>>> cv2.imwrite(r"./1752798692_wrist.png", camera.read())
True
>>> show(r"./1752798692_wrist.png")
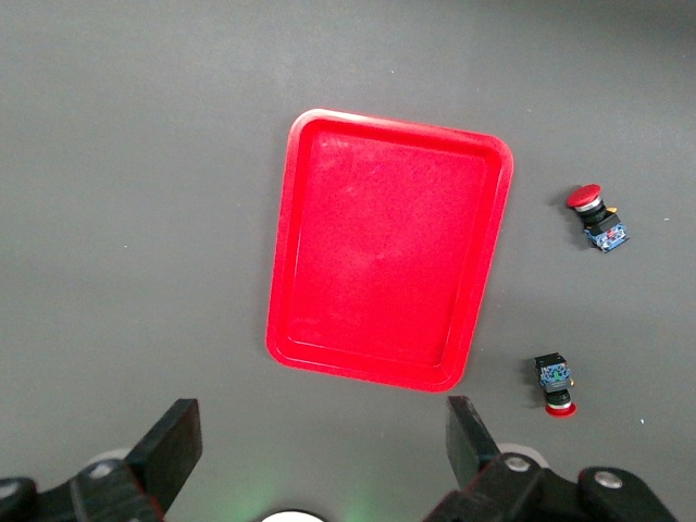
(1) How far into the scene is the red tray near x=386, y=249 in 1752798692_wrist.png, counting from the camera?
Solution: 548mm
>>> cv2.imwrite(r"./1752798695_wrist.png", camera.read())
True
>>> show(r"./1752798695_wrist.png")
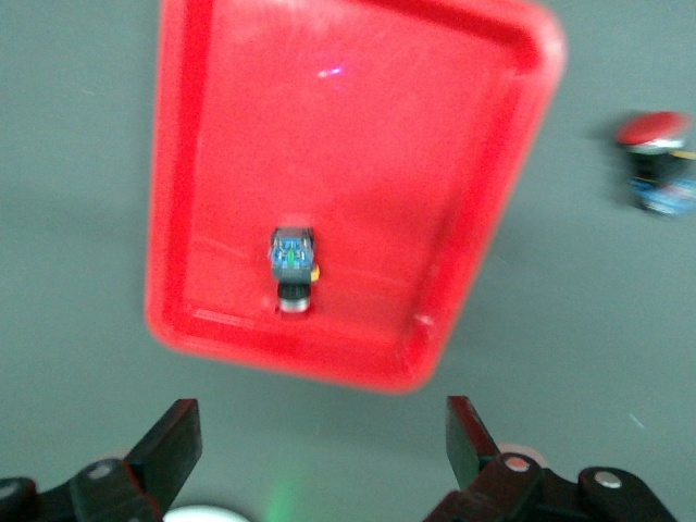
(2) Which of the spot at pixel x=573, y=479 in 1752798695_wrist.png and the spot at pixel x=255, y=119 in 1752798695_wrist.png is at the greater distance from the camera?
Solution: the spot at pixel x=573, y=479 in 1752798695_wrist.png
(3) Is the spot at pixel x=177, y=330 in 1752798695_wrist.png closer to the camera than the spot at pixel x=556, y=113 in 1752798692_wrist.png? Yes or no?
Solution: yes
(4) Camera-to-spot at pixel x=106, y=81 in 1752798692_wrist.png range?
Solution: 523mm
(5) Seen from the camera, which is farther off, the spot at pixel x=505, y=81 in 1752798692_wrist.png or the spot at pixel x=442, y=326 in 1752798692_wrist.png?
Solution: the spot at pixel x=442, y=326 in 1752798692_wrist.png
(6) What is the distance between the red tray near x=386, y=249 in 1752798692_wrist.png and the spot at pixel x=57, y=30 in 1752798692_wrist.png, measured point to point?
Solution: 487mm
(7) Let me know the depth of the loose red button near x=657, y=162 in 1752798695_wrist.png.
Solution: 323mm
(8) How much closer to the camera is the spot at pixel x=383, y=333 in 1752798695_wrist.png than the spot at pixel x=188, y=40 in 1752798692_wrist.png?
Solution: 90mm
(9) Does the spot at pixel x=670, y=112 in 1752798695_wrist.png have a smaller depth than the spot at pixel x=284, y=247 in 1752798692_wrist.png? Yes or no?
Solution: yes
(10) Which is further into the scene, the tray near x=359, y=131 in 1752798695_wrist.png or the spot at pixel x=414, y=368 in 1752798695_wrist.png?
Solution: the spot at pixel x=414, y=368 in 1752798695_wrist.png
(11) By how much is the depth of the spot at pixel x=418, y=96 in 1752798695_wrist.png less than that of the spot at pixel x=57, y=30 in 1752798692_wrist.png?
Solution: 192mm
